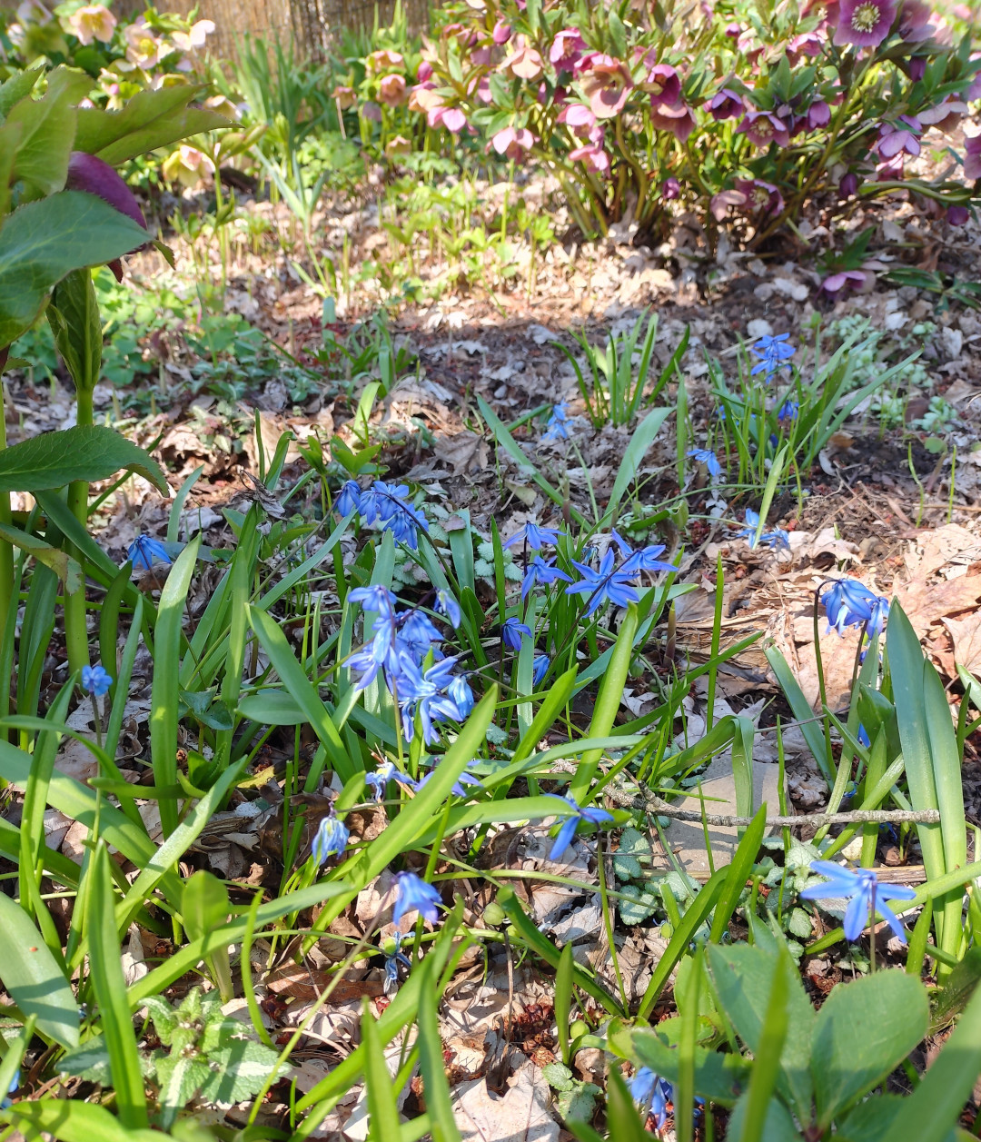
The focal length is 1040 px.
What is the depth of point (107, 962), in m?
0.324
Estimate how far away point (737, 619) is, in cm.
60.2
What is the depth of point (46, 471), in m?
0.410
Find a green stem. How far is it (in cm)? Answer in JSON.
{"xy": [79, 596], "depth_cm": 46.1}
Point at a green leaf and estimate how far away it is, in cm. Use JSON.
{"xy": [749, 1012], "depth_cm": 32.0}
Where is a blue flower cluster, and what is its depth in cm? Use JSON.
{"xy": [408, 662], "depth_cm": 38.4}
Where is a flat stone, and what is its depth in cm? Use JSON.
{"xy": [723, 808], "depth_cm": 46.8}
